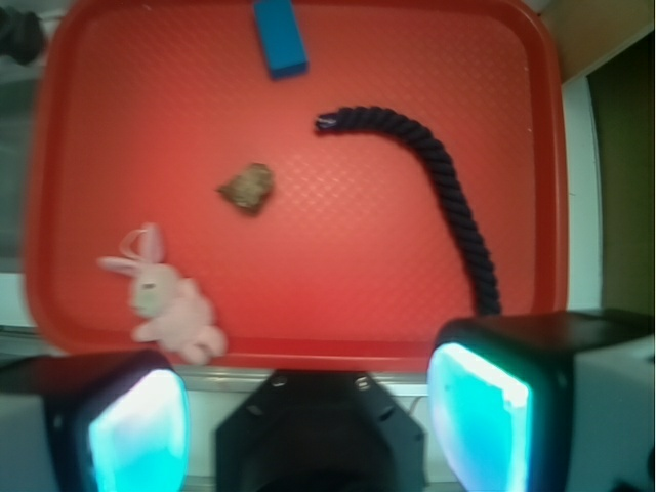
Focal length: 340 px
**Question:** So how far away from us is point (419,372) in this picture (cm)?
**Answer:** Somewhere near 25.4 cm.

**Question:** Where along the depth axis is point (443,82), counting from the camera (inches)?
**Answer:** Point (443,82) sits about 10.3 in away.

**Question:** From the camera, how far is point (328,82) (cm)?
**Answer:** Maybe 25.9 cm.

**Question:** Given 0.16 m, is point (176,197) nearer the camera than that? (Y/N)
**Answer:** N.

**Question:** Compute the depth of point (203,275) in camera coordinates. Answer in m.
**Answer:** Approximately 0.252 m.

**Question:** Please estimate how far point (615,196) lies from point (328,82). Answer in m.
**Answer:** I get 0.247 m.

